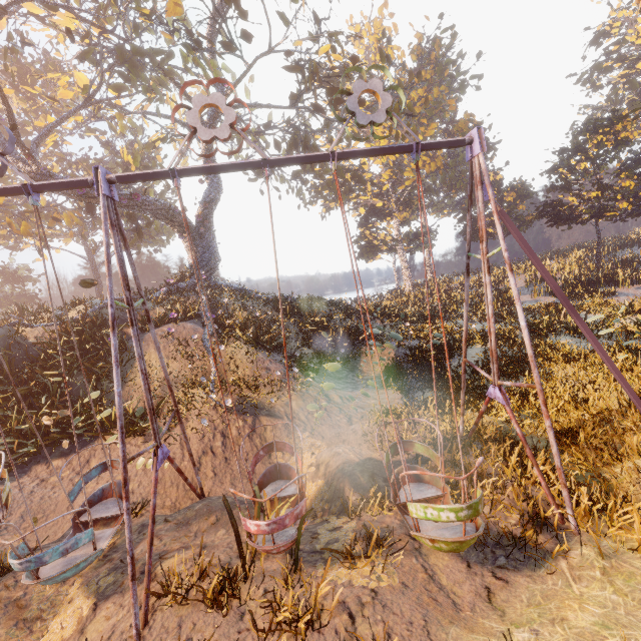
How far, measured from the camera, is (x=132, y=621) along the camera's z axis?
13.1 feet

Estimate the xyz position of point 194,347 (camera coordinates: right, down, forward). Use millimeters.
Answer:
(-5028, 1062, 12820)

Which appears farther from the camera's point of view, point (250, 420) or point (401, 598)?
point (250, 420)

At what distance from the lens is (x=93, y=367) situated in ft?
37.7

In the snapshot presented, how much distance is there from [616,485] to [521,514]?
1933 mm

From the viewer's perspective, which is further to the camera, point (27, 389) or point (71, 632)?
point (27, 389)

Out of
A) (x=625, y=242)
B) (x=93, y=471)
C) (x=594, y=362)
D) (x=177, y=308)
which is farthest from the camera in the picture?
(x=625, y=242)

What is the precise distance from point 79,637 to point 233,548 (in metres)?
2.20

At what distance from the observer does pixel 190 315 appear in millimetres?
15516

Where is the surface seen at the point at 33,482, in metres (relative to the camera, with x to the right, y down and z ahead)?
(-7.88, 4.44, 8.80)

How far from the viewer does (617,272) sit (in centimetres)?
2252

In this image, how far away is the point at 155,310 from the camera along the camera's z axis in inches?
615

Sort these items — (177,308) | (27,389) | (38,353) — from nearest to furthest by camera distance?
(27,389) → (38,353) → (177,308)

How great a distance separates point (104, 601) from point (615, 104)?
2493 inches

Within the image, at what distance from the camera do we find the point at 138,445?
9727 mm

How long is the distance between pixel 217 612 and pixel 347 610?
1627 millimetres

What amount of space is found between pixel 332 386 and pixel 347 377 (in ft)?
17.6

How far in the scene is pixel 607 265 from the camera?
27.6m

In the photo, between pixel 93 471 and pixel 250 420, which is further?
pixel 250 420

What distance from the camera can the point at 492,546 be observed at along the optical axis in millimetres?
4848

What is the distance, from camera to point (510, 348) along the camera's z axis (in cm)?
1344

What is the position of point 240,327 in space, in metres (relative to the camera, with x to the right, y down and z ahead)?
(-3.68, 0.30, 14.81)

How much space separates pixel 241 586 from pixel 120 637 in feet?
5.19
